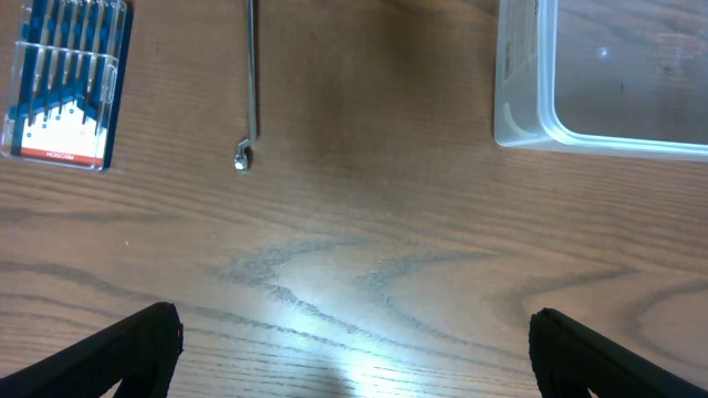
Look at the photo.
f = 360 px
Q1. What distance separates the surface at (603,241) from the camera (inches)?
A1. approx. 11.2 inches

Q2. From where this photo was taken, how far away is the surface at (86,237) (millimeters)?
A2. approx. 276 millimeters

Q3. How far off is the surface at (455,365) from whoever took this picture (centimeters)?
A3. approx. 28.1 centimeters

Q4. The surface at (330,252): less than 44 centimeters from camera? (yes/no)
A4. yes

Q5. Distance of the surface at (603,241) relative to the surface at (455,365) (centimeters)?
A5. approx. 15.4 centimeters

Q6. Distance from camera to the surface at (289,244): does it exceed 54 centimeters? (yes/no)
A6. no

